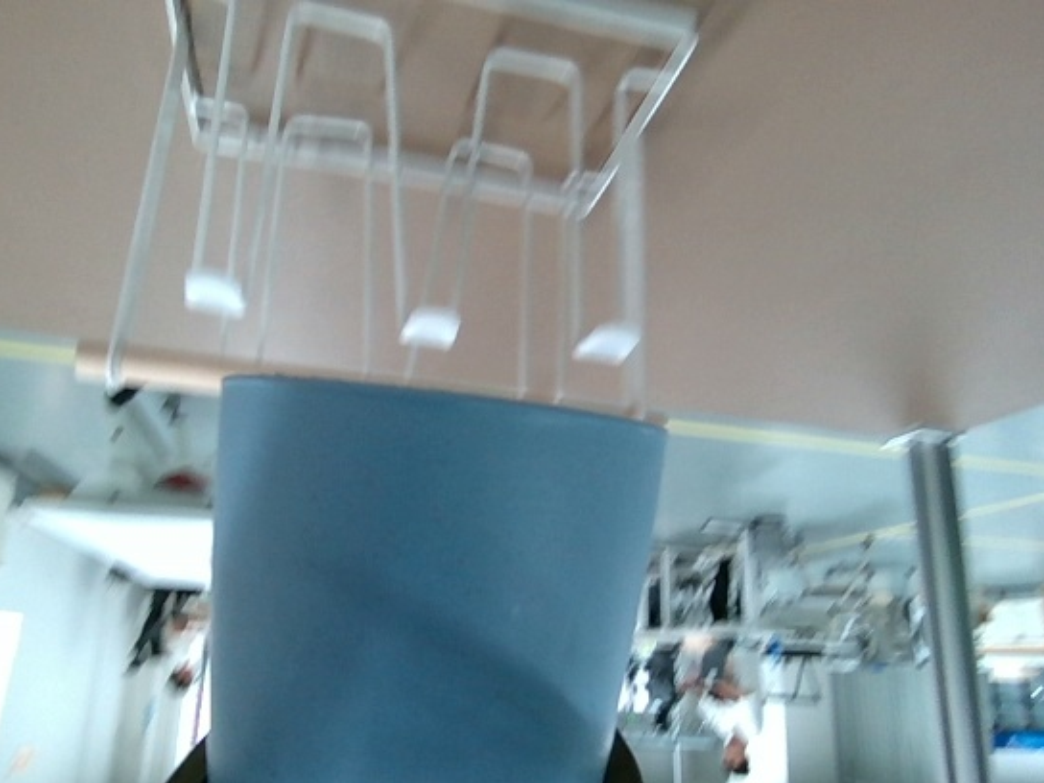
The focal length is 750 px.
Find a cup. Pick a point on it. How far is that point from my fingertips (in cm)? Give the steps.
Where the fingertips would meet: at (416, 750), depth ~ 16.4 cm
Cup: at (428, 655), depth ~ 9.6 cm
Forward = object depth - fingertip depth = 9.6 - 16.4 = -6.8 cm
Right of the fingertips ~ 0.6 cm
Down from the fingertips ~ -3.8 cm
Straight-line distance = sqrt(forward**2 + right**2 + down**2) = sqrt((-6.8)**2 + 0.6**2 + (-3.8)**2) = 7.8 cm
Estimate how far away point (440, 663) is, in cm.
9.6
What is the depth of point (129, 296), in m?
0.304
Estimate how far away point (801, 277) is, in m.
0.528
